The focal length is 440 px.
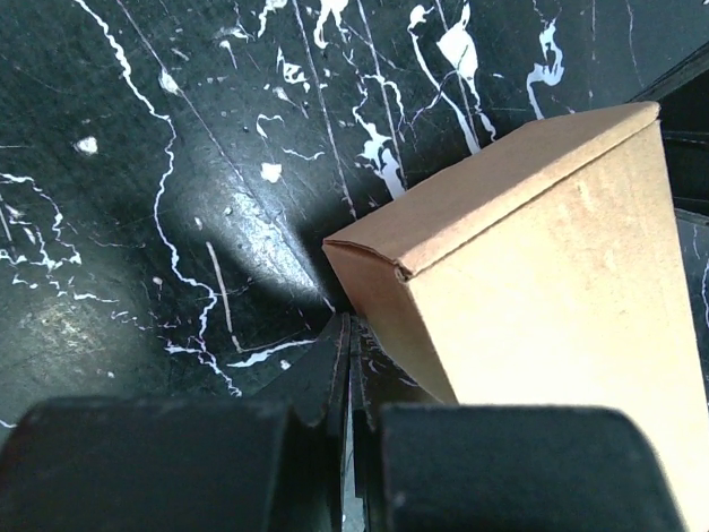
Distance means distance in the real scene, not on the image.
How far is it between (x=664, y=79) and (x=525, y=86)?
0.045 meters

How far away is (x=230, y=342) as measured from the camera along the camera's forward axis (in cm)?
13.8

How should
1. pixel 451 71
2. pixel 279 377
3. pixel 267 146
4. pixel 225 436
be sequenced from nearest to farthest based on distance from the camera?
pixel 225 436, pixel 279 377, pixel 267 146, pixel 451 71

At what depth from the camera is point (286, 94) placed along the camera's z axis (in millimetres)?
133

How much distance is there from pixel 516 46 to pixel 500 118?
2.7 centimetres

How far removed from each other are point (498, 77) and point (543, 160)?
0.062 meters

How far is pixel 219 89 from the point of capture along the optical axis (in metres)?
0.125

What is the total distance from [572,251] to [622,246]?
0.067 ft

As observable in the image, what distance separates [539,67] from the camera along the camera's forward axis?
0.170 meters

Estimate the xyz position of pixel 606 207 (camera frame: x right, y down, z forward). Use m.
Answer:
(0.069, -0.016, 0.120)

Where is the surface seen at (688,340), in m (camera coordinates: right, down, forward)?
(0.114, 0.025, 0.149)

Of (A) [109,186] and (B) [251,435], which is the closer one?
(B) [251,435]

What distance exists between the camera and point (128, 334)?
0.126 meters

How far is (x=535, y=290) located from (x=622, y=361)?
0.158ft

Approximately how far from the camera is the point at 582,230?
0.118 meters

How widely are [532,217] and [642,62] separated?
0.457 ft

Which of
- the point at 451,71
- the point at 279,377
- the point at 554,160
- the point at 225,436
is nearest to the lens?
the point at 225,436

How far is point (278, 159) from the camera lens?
5.32 inches

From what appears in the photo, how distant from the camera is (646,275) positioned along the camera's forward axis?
5.24 inches

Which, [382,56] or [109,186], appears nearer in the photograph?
[109,186]

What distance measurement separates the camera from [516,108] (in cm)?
16.8

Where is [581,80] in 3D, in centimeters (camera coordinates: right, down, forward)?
(9.3, -7.6, 17.9)

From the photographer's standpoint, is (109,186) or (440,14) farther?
(440,14)
